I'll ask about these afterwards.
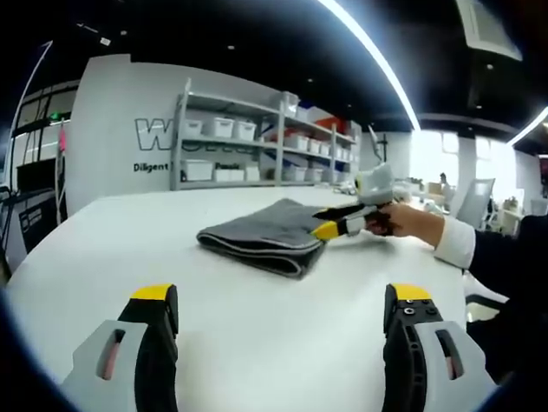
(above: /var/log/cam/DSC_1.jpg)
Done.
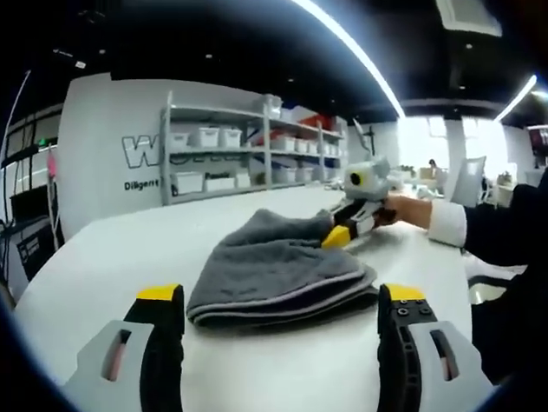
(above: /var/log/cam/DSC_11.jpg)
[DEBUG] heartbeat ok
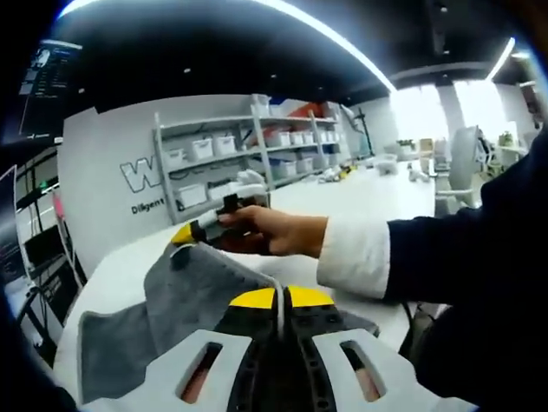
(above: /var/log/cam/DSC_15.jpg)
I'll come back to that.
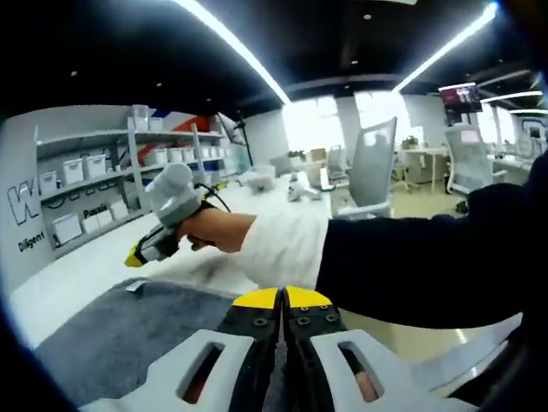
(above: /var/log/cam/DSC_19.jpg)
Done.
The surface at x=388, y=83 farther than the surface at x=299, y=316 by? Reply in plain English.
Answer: The surface at x=388, y=83 is more remote from the camera than the surface at x=299, y=316 by 3598 mm.
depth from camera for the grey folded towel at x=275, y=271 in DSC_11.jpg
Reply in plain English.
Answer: The grey folded towel at x=275, y=271 in DSC_11.jpg appears at a camera distance of 189 mm.
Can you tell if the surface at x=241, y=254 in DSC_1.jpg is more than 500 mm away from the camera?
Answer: No
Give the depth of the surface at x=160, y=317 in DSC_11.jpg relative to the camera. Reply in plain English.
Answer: The surface at x=160, y=317 in DSC_11.jpg lies at roughly 66 mm from the camera.
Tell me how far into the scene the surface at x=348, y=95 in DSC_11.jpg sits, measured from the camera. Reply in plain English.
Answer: The z-distance from the camera to the surface at x=348, y=95 in DSC_11.jpg is 3832 mm.
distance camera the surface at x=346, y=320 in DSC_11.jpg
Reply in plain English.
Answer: Relative to the camera, the surface at x=346, y=320 in DSC_11.jpg sits at a depth of 133 mm.
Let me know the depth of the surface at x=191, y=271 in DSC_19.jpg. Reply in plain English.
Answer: From the lens, the surface at x=191, y=271 in DSC_19.jpg is about 278 mm away.
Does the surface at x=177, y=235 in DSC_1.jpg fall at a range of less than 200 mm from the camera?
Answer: No
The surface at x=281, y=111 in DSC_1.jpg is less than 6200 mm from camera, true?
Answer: Yes
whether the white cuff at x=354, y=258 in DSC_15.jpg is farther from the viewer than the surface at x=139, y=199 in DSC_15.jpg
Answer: No
